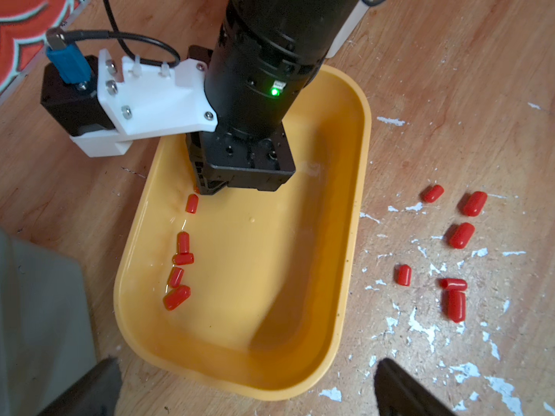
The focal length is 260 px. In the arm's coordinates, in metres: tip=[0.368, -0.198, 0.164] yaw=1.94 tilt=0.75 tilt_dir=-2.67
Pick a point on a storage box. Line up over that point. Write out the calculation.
Storage box: at (347, 259)
Where the gripper would land: (257, 330)
Offset right in the image ≈ 0.068 m
Offset up in the image ≈ 0.050 m
Image right, in the arm's axes = (cos(yaw), sin(yaw)) = (cos(1.94), sin(1.94)) = (-0.361, 0.933)
Image up, in the arm's axes = (-sin(yaw), cos(yaw)) = (-0.933, -0.361)
Move = offset right × image right + offset up × image up = 0.068 × (-0.361, 0.933) + 0.050 × (-0.933, -0.361) = (-0.071, 0.045) m
New position = tip + move = (0.368, -0.198) + (-0.071, 0.045) = (0.297, -0.153) m
Length of the move = √((-0.071)² + 0.045²) = 0.084 m
Lined up before the move (within 0.02 m)? 0.084 ≥ 0.02, so no
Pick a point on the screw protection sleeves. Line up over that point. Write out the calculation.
Screw protection sleeves: at (183, 259)
Where the gripper would land: (257, 330)
Offset right in the image ≈ -0.071 m
Offset up in the image ≈ 0.061 m
Image right, in the arm's axes = (cos(yaw), sin(yaw)) = (cos(1.94), sin(1.94)) = (-0.361, 0.933)
Image up, in the arm's axes = (-sin(yaw), cos(yaw)) = (-0.933, -0.361)
Move = offset right × image right + offset up × image up = -0.071 × (-0.361, 0.933) + 0.061 × (-0.933, -0.361) = (-0.031, -0.088) m
New position = tip + move = (0.368, -0.198) + (-0.031, -0.088) = (0.337, -0.286) m
Length of the move = √((-0.031)² + (-0.088)²) = 0.093 m
Lined up before the move (within 0.02 m)? 0.093 ≥ 0.02, so no
